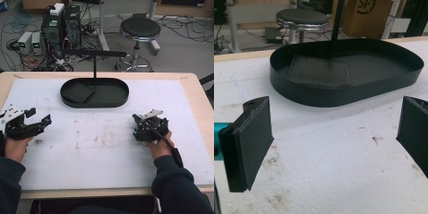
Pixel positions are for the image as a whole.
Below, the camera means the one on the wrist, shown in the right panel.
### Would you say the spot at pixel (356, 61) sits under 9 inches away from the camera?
Nope.

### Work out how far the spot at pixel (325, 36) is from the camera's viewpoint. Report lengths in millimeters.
2496 millimeters.

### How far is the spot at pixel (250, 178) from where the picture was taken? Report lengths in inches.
3.1 inches.

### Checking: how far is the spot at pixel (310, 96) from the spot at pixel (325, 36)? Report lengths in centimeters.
241.9 centimeters.

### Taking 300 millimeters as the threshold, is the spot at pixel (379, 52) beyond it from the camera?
Yep.

